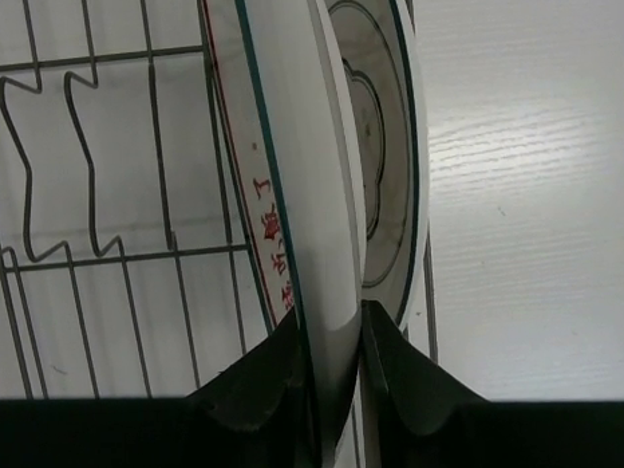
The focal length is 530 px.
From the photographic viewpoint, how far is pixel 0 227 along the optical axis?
1.068 ft

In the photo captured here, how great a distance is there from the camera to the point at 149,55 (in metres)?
0.30

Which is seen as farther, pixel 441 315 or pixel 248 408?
pixel 441 315

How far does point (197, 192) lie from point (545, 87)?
0.21 m

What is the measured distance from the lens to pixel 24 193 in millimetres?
317

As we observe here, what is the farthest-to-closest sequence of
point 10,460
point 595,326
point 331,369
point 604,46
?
point 595,326, point 604,46, point 331,369, point 10,460

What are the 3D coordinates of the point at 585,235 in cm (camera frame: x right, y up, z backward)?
(16.8, -0.1, -31.1)

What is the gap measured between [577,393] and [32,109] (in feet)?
1.23

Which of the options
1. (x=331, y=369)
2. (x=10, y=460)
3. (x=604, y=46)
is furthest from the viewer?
(x=604, y=46)

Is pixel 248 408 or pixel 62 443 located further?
pixel 248 408

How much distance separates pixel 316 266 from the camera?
0.330ft

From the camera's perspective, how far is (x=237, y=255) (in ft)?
1.04

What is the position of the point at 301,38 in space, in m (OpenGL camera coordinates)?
(-0.002, 0.034, -0.092)

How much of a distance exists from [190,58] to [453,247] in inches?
7.37

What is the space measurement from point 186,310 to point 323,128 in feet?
0.82

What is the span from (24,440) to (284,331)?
0.268 feet

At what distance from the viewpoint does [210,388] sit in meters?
0.09

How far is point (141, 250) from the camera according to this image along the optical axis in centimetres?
32.0

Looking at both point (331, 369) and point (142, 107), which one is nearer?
point (331, 369)

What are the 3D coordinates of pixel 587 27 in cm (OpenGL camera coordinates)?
(15.8, 11.8, -29.1)

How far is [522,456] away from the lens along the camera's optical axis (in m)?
0.03

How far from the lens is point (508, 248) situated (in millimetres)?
315

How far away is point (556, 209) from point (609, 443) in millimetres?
308
